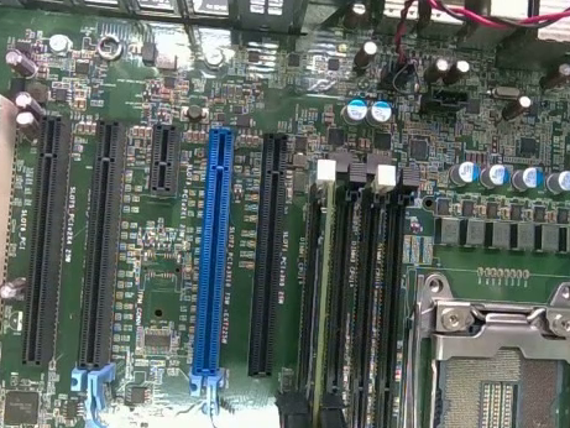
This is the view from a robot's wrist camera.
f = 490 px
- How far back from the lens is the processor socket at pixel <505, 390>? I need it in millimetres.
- Its depth is about 190 mm.
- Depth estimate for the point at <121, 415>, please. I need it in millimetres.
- That's 180 mm.
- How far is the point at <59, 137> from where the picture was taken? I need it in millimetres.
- Roughly 180 mm from the viewpoint.
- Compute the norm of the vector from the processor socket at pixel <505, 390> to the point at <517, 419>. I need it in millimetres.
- Approximately 13 mm.
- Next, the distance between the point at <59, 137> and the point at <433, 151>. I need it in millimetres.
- Roughly 144 mm.
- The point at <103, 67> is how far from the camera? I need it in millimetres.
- 189 mm or so.
